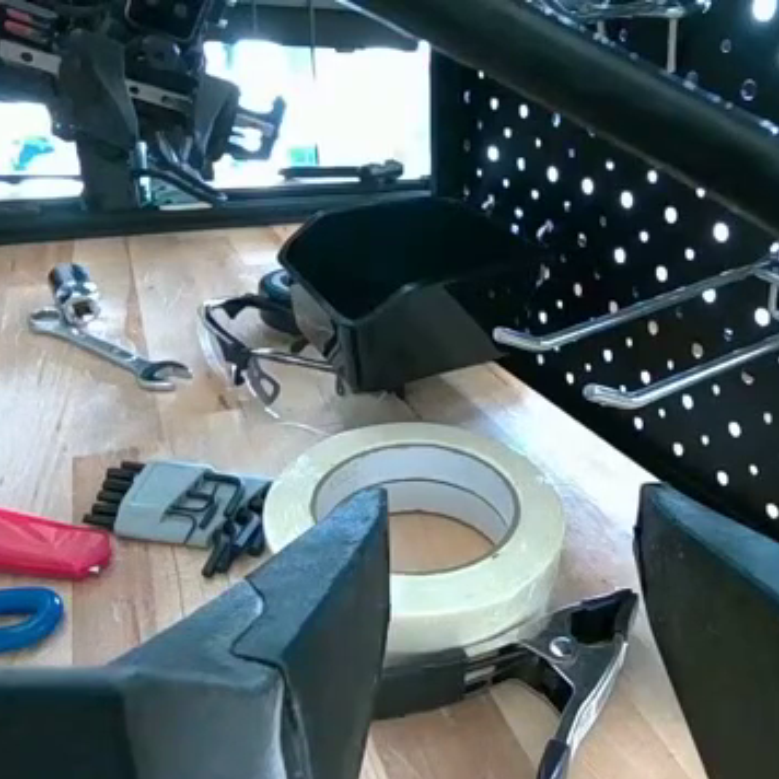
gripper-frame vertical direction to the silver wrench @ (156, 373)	down
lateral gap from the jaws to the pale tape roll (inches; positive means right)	-0.6
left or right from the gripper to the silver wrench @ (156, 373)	left
